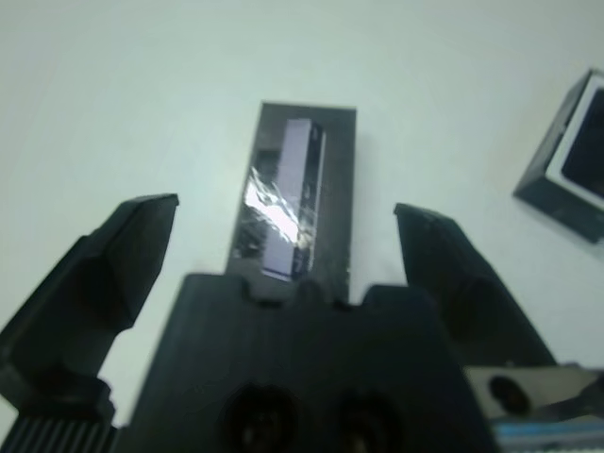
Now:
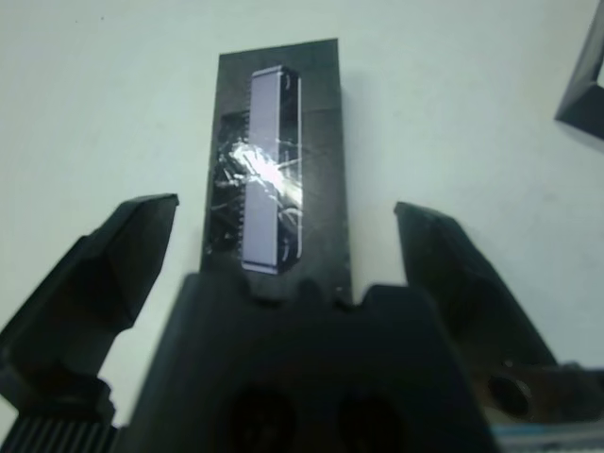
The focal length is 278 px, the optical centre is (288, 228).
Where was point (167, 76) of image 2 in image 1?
[209, 106]
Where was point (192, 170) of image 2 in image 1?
[221, 187]
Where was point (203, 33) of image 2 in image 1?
[244, 78]
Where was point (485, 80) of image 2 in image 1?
[463, 158]
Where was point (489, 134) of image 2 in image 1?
[462, 199]
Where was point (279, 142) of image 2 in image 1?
[304, 177]
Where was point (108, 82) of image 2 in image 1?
[154, 100]
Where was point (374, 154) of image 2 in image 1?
[373, 199]
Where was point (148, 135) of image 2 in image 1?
[185, 151]
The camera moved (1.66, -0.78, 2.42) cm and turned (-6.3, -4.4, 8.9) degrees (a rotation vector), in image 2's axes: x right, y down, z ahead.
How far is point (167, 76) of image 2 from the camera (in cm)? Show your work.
Match in image 1: (209, 106)
Lens distortion: small
Without the rotation = (209, 106) rotated by (6.3, 4.4, -8.9) degrees = (207, 84)
Shift in x = 207 - 167 = 40 px
Pixels from centre = 207 - 288 = -81 px
Depth = (focal length × move right - pixels from centre × move ahead) / shift = (278 × 1.66 - (-81) × 2.42) / 40 = (461.48 - (-196.02)) / 40 = 657.5 / 40 = 16.4 cm
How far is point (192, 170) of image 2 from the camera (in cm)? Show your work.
Match in image 1: (221, 187)
Lens distortion: small
Without the rotation = (221, 187) rotated by (6.3, 4.4, -8.9) degrees = (234, 166)
Shift in x = 234 - 192 = 42 px
Pixels from centre = 234 - 288 = -54 px
Depth = (focal length × move right - pixels from centre × move ahead) / shift = (278 × 1.66 - (-54) × 2.42) / 42 = (461.48 - (-130.68)) / 42 = 592.16 / 42 = 14.1 cm
